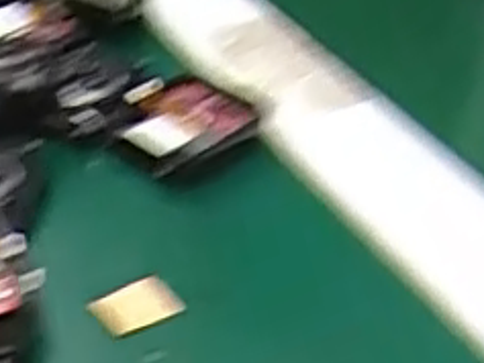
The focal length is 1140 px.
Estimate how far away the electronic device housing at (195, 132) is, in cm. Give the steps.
Edges: (124, 156), (240, 96)
True span ≈ 4.0 cm
Apparent span = sqrt((240 - 124)^2 + (156 - 96)^2) = 131 px
Depth = focal length * true span / apparent span = 1140 * 4.0 / 131 = 34.8 cm
